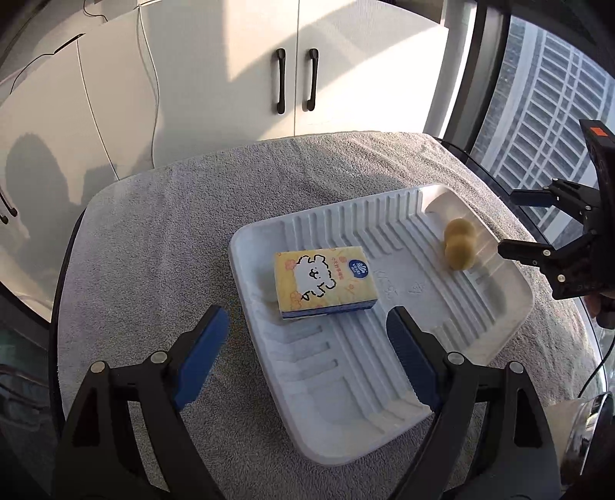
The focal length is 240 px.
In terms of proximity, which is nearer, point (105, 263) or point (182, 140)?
point (105, 263)

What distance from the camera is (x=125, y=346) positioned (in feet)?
0.494

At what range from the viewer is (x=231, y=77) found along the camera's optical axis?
31.7 cm

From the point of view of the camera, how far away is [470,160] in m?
0.415

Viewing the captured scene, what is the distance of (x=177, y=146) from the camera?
37.2 cm

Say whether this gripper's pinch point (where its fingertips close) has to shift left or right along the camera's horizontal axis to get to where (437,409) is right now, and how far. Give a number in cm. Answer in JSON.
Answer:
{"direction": "right", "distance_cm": 4.2}

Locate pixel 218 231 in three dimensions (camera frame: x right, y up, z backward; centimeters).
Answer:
(-9.1, 1.5, -23.6)

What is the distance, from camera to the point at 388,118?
0.491 meters

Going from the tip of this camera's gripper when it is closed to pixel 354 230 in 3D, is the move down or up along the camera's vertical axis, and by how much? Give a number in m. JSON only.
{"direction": "up", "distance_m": 0.051}

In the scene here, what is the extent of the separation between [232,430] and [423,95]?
2.319 feet

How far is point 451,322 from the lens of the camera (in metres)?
0.182

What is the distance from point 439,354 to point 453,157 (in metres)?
0.456

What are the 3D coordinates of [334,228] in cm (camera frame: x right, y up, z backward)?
(2.8, 1.7, -23.2)

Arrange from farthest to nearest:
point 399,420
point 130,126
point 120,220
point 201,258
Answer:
point 130,126, point 120,220, point 201,258, point 399,420

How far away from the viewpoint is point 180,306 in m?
0.182

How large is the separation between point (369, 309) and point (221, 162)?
11.10 inches

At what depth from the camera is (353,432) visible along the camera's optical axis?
0.123 m

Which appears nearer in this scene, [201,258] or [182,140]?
[201,258]

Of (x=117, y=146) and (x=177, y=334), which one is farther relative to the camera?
(x=117, y=146)

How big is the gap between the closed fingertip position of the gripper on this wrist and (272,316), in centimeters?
5.7

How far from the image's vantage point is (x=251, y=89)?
34.8cm

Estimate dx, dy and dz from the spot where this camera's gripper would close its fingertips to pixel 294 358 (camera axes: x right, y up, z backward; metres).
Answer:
(-0.008, -0.049, -0.032)

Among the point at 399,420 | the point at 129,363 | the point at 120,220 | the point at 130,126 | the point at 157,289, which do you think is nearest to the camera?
the point at 399,420

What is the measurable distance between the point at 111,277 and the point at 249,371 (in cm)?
18.1

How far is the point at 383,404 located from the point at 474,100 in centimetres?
70.8

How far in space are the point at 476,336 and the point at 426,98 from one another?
0.576 m

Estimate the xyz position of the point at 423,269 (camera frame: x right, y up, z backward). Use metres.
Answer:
(0.119, -0.024, -0.219)
